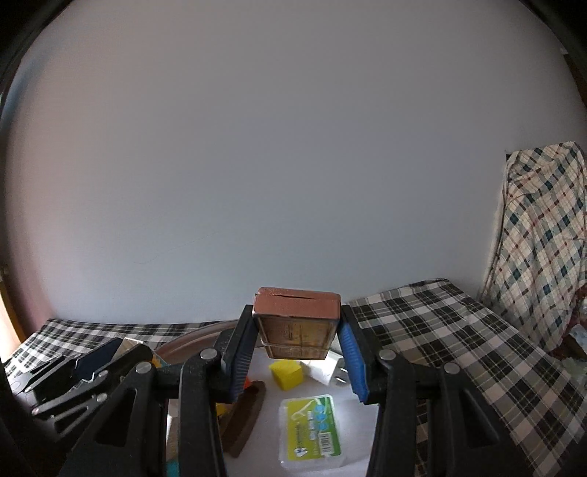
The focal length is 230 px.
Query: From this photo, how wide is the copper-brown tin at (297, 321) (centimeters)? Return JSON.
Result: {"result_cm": 4}
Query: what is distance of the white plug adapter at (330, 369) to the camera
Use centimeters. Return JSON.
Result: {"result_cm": 22}
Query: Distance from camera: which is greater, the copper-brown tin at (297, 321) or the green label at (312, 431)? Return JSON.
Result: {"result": "green label"}
